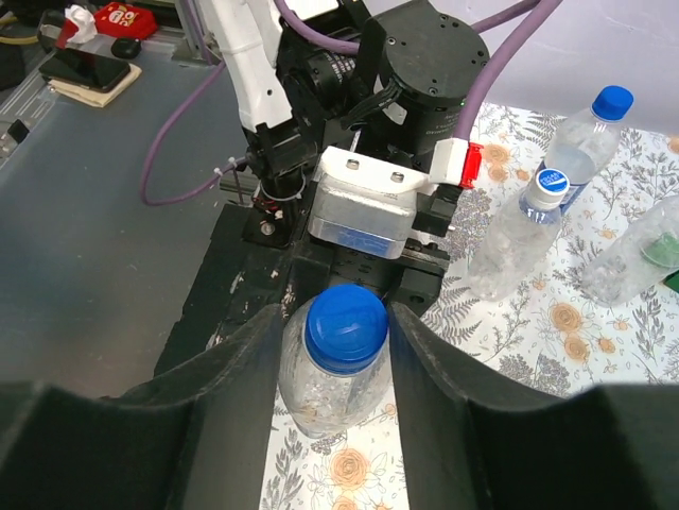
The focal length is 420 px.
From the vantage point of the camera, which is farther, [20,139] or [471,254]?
[20,139]

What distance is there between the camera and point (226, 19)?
0.41 metres

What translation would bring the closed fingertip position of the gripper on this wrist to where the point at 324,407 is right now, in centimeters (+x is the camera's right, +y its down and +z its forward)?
(-0.6, 4.9, 4.3)

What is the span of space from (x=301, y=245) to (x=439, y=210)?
80 mm

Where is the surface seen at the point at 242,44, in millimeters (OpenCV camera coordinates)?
(-100, -222, 427)

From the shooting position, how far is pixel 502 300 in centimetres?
54.0

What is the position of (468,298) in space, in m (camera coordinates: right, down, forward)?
(0.167, 0.050, 0.542)

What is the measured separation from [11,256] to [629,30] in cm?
95.3

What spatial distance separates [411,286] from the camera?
0.22 metres

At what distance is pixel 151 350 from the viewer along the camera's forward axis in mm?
509

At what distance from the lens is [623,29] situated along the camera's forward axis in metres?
0.62

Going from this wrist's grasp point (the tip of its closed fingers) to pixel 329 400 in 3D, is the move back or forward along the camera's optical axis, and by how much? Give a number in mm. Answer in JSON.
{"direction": "forward", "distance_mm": 40}

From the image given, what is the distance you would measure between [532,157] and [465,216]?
0.17 meters

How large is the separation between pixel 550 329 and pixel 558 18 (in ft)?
1.54

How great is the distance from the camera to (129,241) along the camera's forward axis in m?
0.58

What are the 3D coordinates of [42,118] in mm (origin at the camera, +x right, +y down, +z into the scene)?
(-507, -241, 704)

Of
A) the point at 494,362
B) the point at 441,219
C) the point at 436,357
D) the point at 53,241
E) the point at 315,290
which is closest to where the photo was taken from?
the point at 436,357

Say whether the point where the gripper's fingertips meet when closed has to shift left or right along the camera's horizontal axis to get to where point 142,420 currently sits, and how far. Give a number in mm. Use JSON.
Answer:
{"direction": "left", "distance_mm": 20}

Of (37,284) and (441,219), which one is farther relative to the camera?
(37,284)

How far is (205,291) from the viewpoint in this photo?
547mm

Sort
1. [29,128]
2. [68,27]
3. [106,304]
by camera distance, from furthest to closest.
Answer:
[68,27] → [29,128] → [106,304]

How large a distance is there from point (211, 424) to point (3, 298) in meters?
0.64

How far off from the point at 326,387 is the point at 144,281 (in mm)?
450

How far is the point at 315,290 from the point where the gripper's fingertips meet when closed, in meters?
0.09

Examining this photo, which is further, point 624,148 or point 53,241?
point 624,148

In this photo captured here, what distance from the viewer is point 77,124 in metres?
0.69

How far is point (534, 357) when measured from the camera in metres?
0.50
